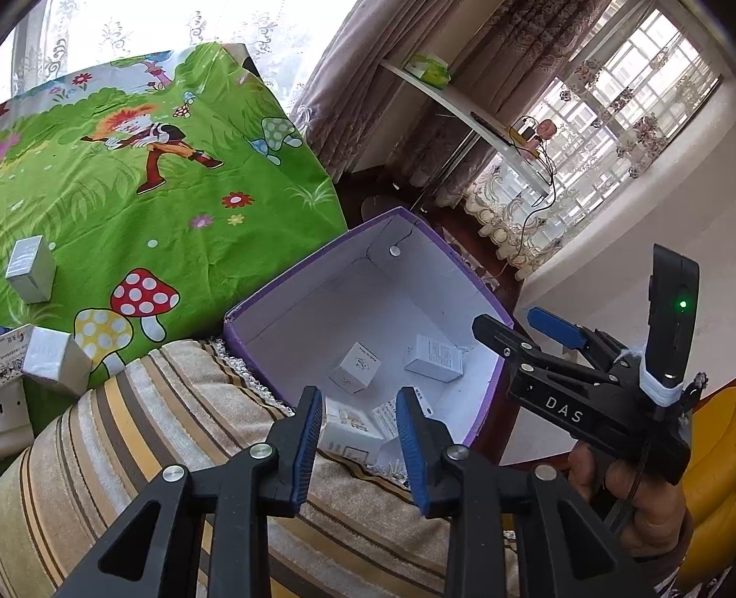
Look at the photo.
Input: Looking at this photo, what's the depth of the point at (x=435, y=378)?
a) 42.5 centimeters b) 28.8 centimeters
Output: a)
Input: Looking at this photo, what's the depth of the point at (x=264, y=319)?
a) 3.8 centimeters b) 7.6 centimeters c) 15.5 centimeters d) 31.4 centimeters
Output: d)
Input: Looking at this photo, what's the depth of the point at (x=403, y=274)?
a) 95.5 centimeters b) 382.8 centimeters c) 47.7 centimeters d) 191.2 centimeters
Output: c)
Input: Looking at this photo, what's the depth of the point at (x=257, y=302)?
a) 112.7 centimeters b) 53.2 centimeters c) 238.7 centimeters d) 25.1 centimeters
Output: d)
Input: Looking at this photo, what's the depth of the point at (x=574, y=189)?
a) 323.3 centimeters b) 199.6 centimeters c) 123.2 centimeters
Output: c)
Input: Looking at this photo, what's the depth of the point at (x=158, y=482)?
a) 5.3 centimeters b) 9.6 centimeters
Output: a)
